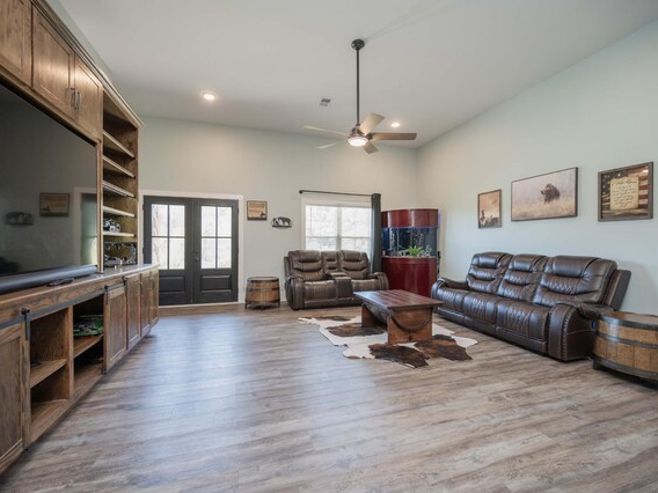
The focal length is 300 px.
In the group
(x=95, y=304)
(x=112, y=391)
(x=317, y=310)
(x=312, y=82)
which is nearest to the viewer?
(x=112, y=391)

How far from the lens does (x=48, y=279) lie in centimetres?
201

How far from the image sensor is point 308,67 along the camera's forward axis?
12.8 ft

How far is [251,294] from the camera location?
5.33 m

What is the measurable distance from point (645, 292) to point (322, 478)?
3.74 m

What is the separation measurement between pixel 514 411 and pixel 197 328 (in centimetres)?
376

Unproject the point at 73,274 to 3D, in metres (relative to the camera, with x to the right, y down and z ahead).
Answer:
(-1.91, 0.21, 2.33)

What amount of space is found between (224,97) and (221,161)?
4.60ft

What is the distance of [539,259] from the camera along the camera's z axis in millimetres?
3899

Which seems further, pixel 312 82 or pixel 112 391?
pixel 312 82

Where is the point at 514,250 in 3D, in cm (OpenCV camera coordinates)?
(289, 6, 467)

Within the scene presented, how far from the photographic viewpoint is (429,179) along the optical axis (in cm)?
675

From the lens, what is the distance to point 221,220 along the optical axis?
5.93 metres

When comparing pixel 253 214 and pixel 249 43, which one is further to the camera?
pixel 253 214

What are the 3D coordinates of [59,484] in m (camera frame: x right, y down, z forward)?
(-1.29, 1.15, 1.50)

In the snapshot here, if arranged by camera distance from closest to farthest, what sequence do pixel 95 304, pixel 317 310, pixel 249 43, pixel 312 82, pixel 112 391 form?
pixel 112 391 → pixel 95 304 → pixel 249 43 → pixel 312 82 → pixel 317 310

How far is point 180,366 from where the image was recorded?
2.93 metres

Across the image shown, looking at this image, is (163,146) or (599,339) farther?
(163,146)

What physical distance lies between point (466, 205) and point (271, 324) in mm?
4114

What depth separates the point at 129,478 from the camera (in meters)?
1.53

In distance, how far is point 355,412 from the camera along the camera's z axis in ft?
6.90

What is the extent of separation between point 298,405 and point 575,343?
273cm

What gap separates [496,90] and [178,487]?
5602mm
